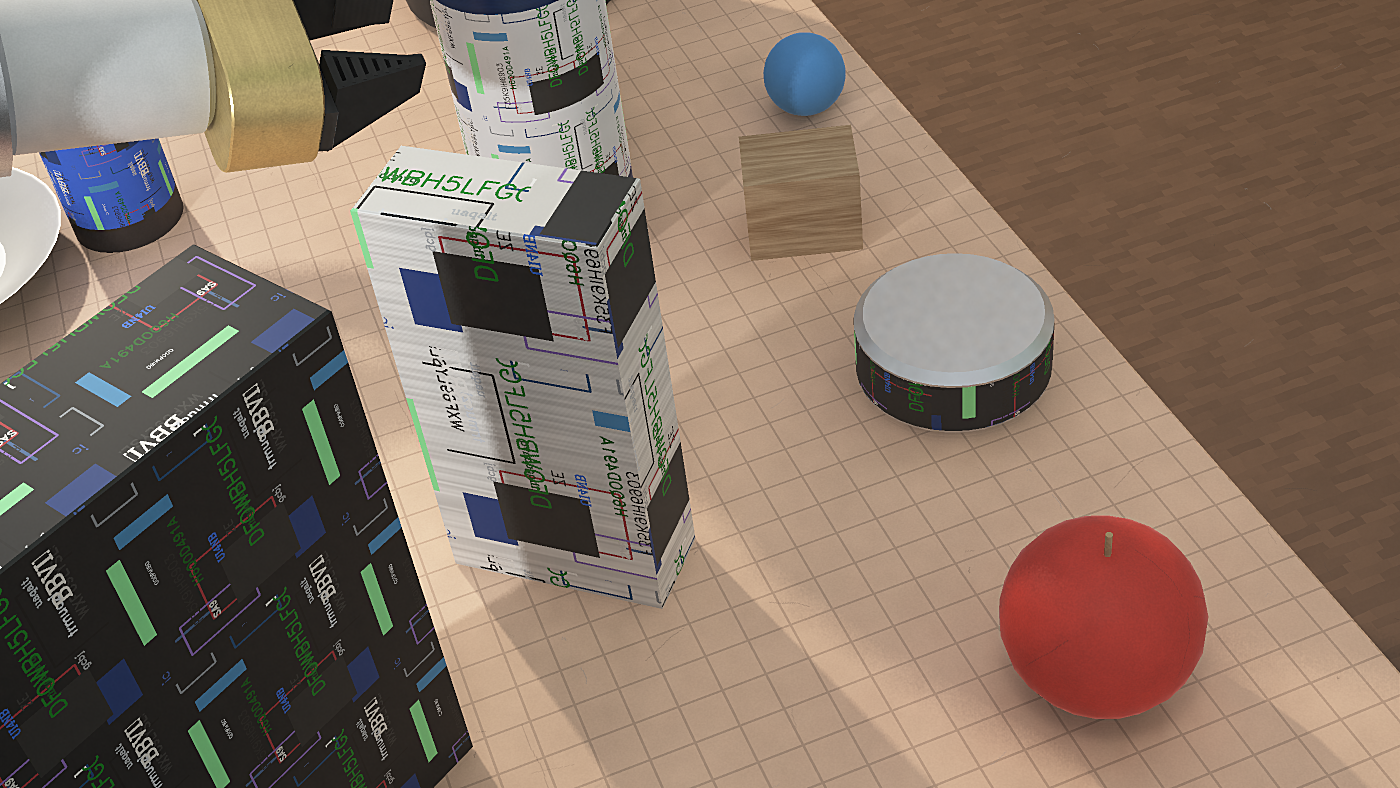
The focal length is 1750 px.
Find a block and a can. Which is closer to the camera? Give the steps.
Block: at (801, 192), depth ≈ 81.2 cm
Can: at (954, 342), depth ≈ 73.1 cm
Compare the depths: 73.1 < 81.2
Closer to the camera: can
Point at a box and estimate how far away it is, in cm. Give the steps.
Pixel: (533, 367)
Opposite edges: (406, 396), (666, 356)
Apparent size = sqrt((666 - 406)^2 + (396 - 356)^2) = 263 px
Real size ≈ 9.9 cm
Depth = focal length * real size / apparent size = 1750 * 9.9 / 263 = 65.9 cm
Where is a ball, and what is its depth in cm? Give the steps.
Pixel: (804, 74)
Opposite edges: (775, 103), (833, 44)
Apparent size = sqrt((833 - 775)^2 + (103 - 44)^2) = 83 px
Real size ≈ 4.2 cm
Depth = focal length * real size / apparent size = 1750 * 4.2 / 83 = 88.6 cm
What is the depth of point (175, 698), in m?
0.509
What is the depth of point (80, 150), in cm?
85.2
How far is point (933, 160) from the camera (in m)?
0.882
